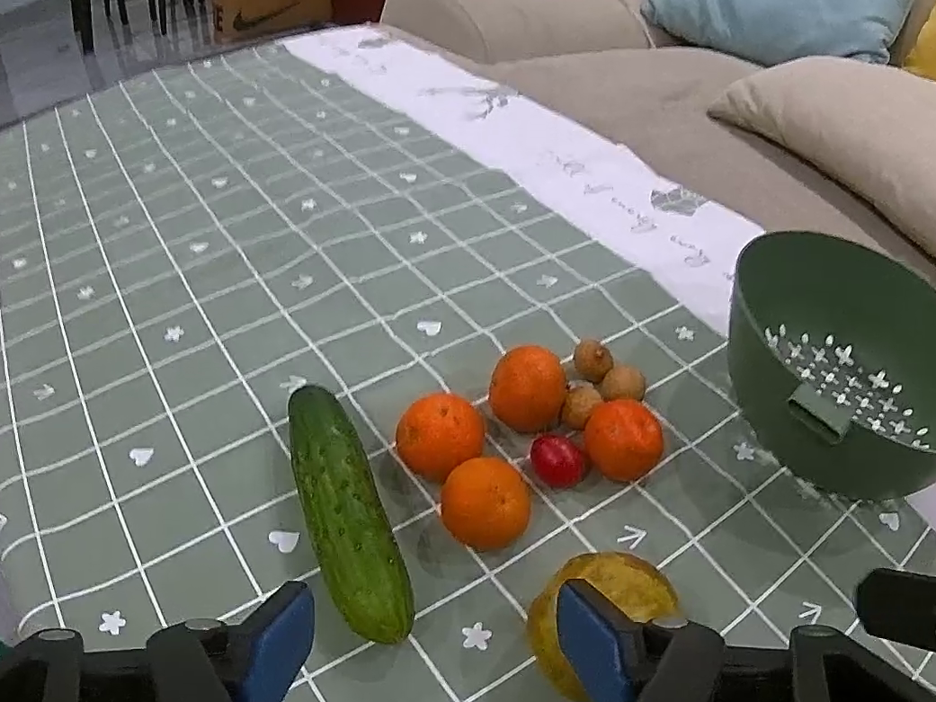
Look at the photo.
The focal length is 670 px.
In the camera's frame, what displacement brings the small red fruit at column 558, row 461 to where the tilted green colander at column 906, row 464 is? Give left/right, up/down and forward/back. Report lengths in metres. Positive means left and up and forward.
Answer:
(-0.175, -0.001, -0.062)
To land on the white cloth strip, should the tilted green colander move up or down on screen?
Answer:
up
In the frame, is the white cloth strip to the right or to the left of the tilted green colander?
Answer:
left
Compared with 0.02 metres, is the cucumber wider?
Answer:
yes
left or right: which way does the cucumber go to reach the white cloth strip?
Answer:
right
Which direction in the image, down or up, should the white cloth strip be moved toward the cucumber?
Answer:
down
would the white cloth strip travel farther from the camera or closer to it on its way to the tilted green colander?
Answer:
closer
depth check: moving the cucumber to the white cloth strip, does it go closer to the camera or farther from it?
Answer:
farther
